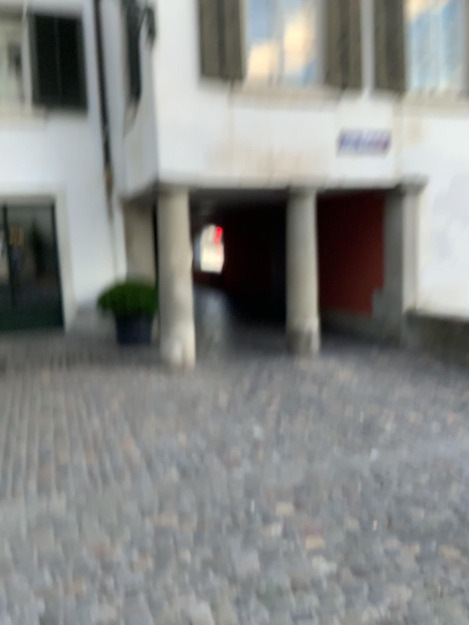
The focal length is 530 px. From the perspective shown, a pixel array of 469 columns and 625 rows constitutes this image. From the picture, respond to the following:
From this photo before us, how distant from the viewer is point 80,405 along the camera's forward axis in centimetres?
430

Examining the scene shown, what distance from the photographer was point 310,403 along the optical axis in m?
4.48

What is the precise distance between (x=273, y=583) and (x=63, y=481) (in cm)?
145

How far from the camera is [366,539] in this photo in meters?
2.45

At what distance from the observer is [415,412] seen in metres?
4.25

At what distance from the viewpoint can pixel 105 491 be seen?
2.90 m

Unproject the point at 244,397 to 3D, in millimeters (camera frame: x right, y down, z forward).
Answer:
(94, 806, 4586)

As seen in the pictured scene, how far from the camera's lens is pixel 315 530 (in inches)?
99.3

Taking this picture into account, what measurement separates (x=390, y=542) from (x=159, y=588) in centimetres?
108

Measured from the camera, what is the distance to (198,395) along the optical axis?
182 inches

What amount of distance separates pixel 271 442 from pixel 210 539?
1240 mm

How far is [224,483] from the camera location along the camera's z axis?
9.78 feet

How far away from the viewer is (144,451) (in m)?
3.42

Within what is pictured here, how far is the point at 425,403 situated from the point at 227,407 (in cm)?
170

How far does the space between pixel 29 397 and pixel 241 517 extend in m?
2.58

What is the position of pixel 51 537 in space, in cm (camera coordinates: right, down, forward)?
(-84, 107, 244)

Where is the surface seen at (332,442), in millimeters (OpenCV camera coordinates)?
(680, 939, 3617)
